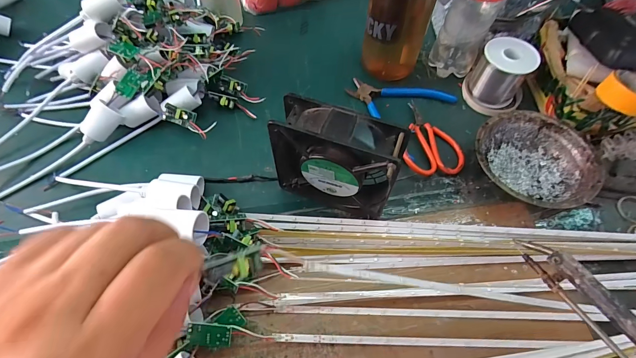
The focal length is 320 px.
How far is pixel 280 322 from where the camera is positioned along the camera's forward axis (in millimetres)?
297

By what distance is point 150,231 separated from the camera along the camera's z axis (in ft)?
0.475

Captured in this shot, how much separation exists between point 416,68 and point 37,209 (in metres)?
0.514

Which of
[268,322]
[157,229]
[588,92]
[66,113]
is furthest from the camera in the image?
[66,113]

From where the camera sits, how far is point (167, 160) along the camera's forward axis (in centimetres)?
39.1

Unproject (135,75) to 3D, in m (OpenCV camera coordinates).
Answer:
(-0.225, -0.127, 0.389)

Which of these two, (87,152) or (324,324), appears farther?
(87,152)

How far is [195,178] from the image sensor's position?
13.83 inches

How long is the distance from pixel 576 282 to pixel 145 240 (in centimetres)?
26.2

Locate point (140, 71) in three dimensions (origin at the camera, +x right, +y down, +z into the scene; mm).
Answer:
(-220, -133, 392)

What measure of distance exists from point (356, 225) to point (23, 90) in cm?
49.3

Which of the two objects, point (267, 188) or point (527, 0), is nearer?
point (267, 188)

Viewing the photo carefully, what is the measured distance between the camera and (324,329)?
0.295 m

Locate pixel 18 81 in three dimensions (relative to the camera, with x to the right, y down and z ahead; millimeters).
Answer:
(-413, -134, 436)

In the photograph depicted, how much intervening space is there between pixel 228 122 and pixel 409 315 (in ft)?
1.037

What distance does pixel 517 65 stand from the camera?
39.8 centimetres

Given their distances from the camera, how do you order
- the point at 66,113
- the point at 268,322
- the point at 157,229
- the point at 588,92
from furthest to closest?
the point at 66,113
the point at 588,92
the point at 268,322
the point at 157,229

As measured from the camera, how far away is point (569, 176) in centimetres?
36.7

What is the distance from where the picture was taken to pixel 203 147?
1.321 feet

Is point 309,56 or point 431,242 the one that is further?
point 309,56

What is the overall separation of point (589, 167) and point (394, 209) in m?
0.219

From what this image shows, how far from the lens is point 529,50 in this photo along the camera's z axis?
1.304 ft

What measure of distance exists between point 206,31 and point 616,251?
1.874 feet
